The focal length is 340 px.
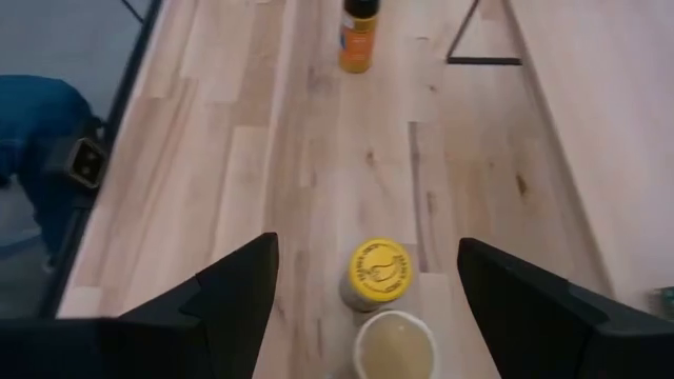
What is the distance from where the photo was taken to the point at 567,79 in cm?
29.7

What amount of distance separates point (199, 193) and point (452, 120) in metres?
0.33

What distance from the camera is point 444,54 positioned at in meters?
0.50

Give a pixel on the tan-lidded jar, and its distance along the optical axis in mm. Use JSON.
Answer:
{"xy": [395, 347], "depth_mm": 237}

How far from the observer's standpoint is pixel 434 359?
9.18 inches

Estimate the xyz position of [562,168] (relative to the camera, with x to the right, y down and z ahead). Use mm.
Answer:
(176, -18, 267)

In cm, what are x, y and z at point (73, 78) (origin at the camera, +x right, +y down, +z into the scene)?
(-106.6, -45.7, 135.9)

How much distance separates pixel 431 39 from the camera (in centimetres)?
51.3

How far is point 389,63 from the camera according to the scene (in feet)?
1.60

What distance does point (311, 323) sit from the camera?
1.121 feet

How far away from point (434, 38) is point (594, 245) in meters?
0.39

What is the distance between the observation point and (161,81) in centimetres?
45.6

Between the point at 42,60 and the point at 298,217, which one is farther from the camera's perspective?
the point at 42,60

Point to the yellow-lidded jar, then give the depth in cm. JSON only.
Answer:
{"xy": [377, 267], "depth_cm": 25.8}

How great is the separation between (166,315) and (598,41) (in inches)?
16.19

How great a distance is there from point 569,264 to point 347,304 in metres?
0.25

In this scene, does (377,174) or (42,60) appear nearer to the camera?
(377,174)

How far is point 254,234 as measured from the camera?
0.38m

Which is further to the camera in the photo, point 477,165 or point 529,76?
point 477,165
